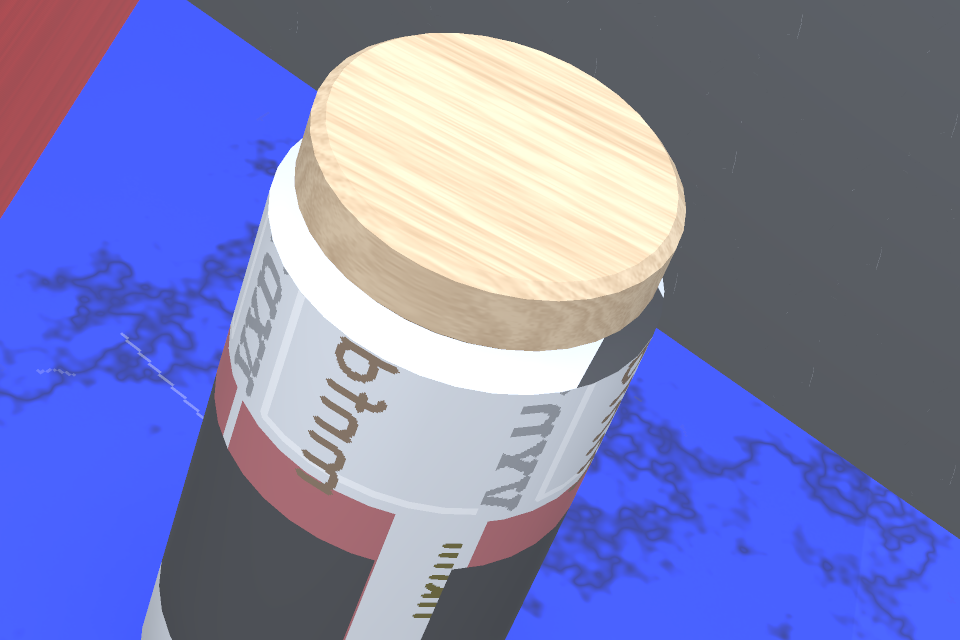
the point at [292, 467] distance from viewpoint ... 349 mm.
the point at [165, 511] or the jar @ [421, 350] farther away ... The point at [165, 511].
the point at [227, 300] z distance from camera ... 505 mm.
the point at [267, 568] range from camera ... 366 mm.
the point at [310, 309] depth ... 330 mm.
